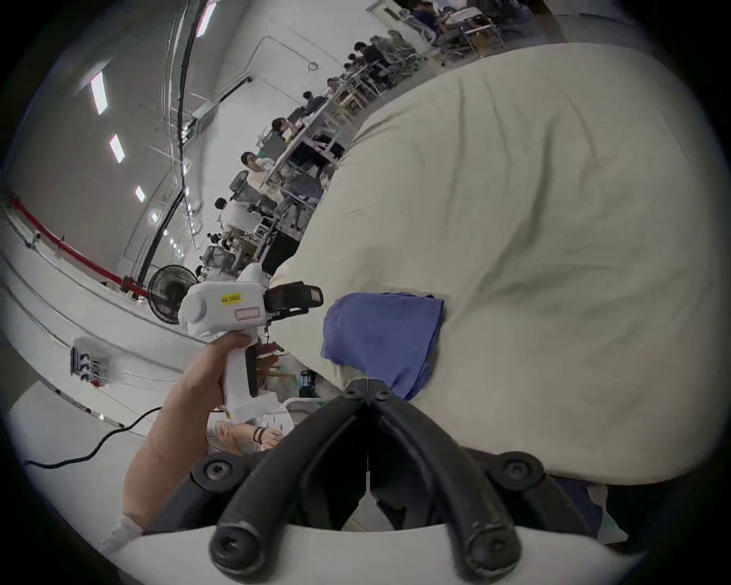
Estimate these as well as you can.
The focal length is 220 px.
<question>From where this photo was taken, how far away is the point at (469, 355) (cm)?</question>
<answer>27.7 cm</answer>
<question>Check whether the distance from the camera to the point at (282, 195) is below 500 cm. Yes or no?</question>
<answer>Yes</answer>
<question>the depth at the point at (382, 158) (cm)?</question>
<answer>69.7 cm</answer>
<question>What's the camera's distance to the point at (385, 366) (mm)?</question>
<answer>345 mm</answer>
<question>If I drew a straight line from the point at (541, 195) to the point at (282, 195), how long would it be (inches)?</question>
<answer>104.8 in</answer>
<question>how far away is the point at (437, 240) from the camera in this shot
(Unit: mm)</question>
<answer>391 mm</answer>
